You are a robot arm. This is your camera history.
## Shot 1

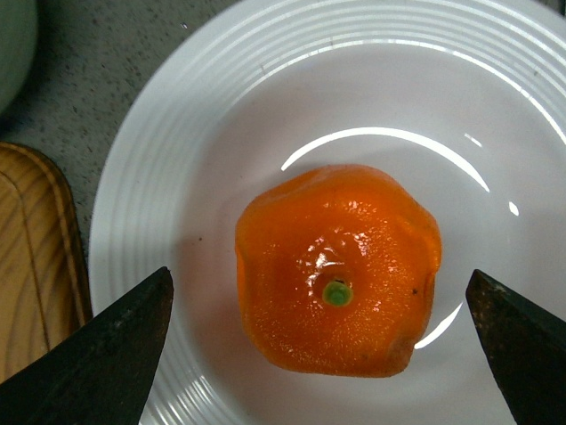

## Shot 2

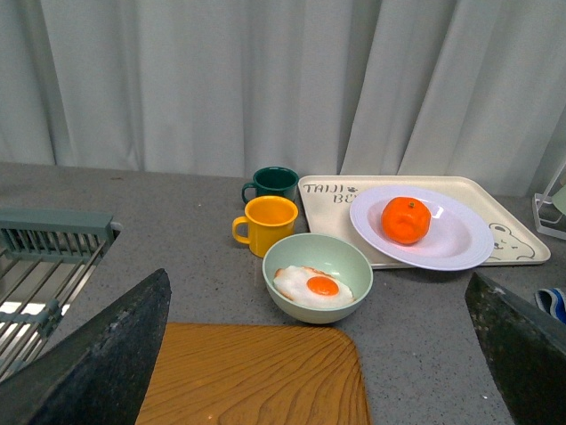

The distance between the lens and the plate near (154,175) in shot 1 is 13.7 cm.
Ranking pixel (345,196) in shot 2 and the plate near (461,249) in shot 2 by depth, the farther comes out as pixel (345,196) in shot 2.
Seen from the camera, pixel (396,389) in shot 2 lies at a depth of 36.1 cm.
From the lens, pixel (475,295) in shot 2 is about 9.5 cm away.
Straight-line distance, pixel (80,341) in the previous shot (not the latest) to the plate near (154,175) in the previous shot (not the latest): 7.8 cm.
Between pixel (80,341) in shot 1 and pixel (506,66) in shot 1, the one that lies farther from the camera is pixel (506,66) in shot 1.
